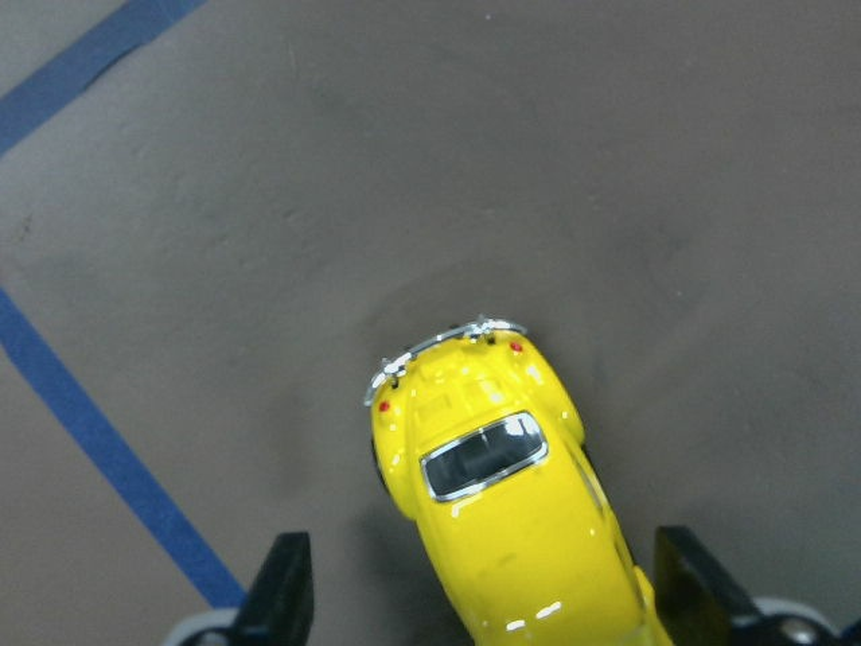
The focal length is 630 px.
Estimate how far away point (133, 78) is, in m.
0.146
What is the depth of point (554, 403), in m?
0.137
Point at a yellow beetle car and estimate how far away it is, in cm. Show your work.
Pixel: (476, 424)
Edges: (424, 545), (594, 473)
Apparent size = √((594 − 424)² + (545 − 473)²) = 185 px
Physical size ≈ 3.9 cm
Depth = focal length × physical size ÷ apparent size = 630 × 3.9 ÷ 185 = 13.3 cm
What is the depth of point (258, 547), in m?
0.164
